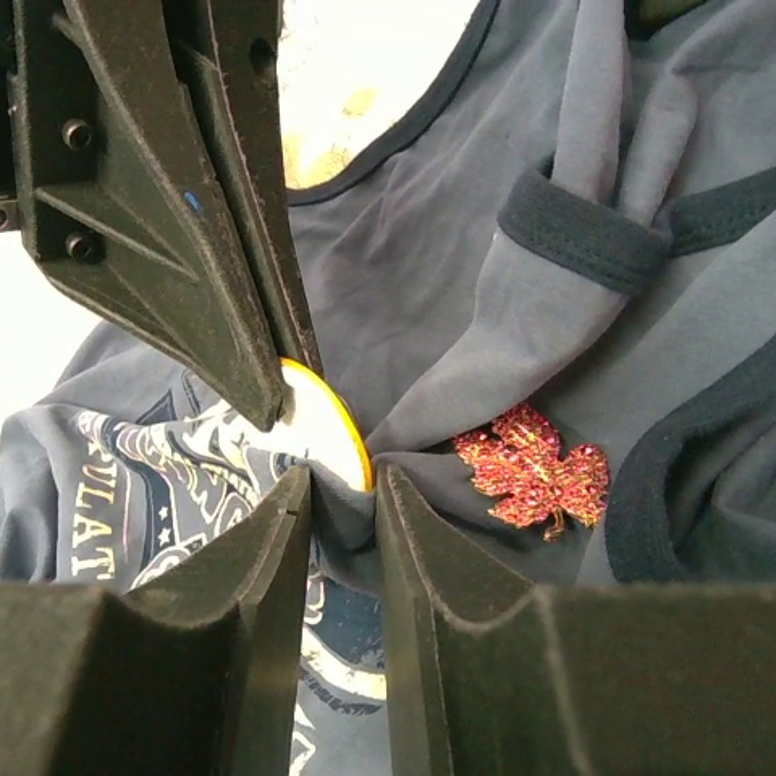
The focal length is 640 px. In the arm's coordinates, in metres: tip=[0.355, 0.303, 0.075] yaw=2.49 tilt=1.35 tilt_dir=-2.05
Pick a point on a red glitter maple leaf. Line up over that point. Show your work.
Red glitter maple leaf: at (534, 469)
Where the gripper would land: (342, 476)
Error right in the image: about 0.035 m
Error up in the image: about 0.002 m
Image right, in the arm's axes = (cos(yaw), sin(yaw)) = (cos(2.49), sin(2.49)) = (-0.795, 0.606)
Image up, in the arm's axes = (-sin(yaw), cos(yaw)) = (-0.606, -0.795)
Move = error right * image right + error up * image up = 0.035 * (-0.795, 0.606) + 0.002 * (-0.606, -0.795) = (-0.029, 0.020) m
Target = tip + move = (0.355, 0.303) + (-0.029, 0.020) = (0.326, 0.323) m
Length of the move = sqrt((-0.029)^2 + 0.020^2) = 0.035 m
Already lined up (within 0.02 m)? 0.035 >= 0.02, so no
